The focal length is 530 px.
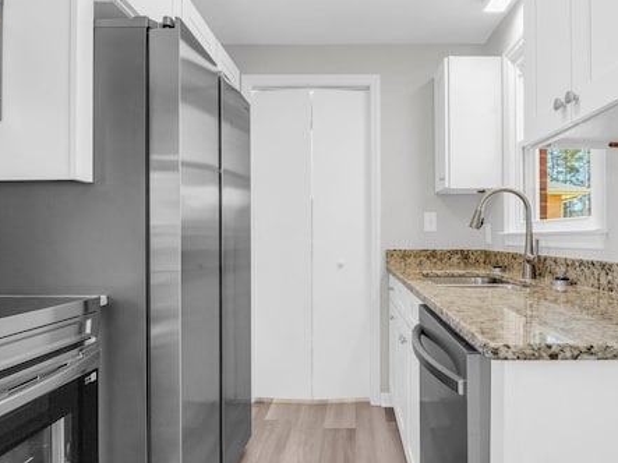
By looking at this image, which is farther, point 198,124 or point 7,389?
point 198,124

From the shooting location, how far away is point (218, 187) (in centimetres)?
205

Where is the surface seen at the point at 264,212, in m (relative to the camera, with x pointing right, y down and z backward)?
(-0.28, -0.12, -3.46)

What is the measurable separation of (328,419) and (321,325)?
60 cm

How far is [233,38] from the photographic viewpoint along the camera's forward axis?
3368 millimetres

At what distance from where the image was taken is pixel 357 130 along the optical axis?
3.44 metres

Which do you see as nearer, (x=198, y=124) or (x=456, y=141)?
(x=198, y=124)

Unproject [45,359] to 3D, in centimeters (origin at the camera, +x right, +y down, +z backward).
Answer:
(-61, 30, -129)

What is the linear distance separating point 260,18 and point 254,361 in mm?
2101

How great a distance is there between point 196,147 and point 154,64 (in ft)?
0.92

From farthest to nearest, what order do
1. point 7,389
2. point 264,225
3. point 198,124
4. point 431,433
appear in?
point 264,225 → point 198,124 → point 431,433 → point 7,389

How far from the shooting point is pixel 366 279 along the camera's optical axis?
11.2ft

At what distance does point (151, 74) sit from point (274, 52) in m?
1.97

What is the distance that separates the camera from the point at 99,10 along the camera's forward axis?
1.76 meters

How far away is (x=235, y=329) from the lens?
7.57 ft

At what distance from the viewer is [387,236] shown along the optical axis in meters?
3.35

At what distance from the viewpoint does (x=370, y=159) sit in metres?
3.40

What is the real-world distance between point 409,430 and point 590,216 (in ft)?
3.79

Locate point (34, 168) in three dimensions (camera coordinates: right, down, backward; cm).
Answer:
(-78, -18, -160)

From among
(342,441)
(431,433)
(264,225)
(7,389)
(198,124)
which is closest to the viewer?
(7,389)

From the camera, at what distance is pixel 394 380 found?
284cm

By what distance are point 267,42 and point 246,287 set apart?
1724 millimetres
